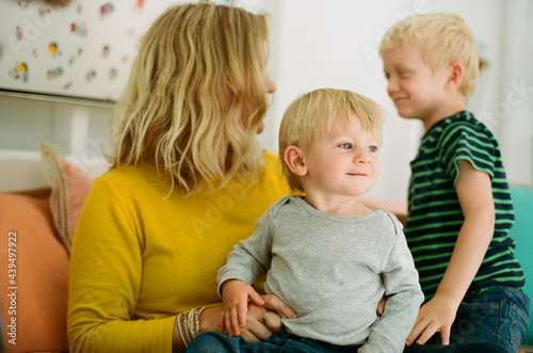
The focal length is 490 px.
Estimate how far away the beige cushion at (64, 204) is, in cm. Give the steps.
Opposite edges: (50, 144), (69, 254)
Real span ≈ 31.7 cm
Span in pixels = √((69 - 50)² + (254 - 144)²) = 112 px
Depth = focal length × real span / span in pixels = 490 × 31.7 / 112 = 138.7 cm
